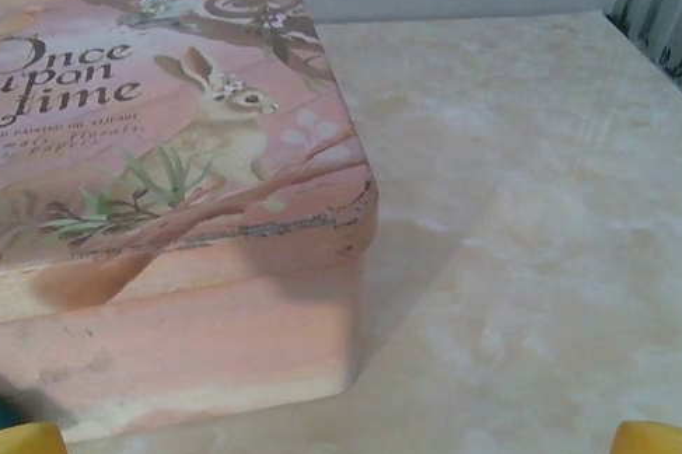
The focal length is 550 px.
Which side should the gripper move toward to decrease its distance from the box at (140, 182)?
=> left
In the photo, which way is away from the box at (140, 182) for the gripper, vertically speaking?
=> down
